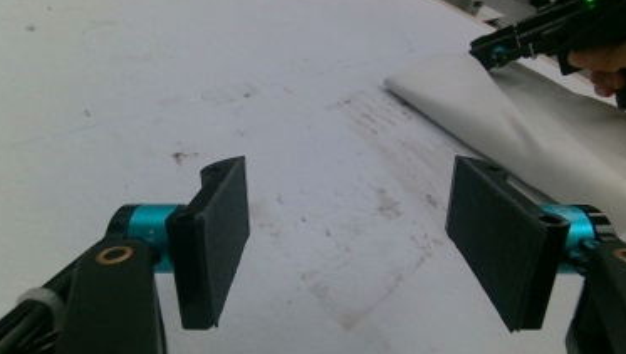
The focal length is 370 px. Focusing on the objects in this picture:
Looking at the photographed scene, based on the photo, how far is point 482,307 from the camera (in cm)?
17.1

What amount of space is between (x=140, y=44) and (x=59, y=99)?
0.08 meters

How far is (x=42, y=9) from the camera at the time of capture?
265 millimetres

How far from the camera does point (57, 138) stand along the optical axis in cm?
18.3

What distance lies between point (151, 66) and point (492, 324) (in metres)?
0.25

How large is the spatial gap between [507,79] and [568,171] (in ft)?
0.46

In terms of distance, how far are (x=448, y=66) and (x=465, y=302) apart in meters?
0.21

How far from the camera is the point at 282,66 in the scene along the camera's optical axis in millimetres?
289

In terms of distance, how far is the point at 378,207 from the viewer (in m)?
0.20

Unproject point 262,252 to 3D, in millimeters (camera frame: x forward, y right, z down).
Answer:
(164, -23, 34)

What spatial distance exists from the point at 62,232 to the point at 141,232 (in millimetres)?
95

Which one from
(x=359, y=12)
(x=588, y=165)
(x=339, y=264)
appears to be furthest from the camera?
(x=359, y=12)

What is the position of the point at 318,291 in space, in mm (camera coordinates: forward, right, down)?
(157, 2, 49)

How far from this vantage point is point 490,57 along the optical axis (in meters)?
0.33

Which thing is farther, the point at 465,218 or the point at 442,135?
the point at 442,135

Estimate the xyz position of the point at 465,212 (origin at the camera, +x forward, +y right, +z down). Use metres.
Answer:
(0.103, 0.044, 0.010)

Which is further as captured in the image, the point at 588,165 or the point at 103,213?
the point at 588,165

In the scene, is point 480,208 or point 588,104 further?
point 588,104

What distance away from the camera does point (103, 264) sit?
2.58 inches

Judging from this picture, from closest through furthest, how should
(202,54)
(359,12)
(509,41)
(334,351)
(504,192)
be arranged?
(504,192) < (334,351) < (202,54) < (509,41) < (359,12)

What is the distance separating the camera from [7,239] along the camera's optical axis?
0.14 m

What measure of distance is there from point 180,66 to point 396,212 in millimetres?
178

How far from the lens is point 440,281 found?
17.6 cm
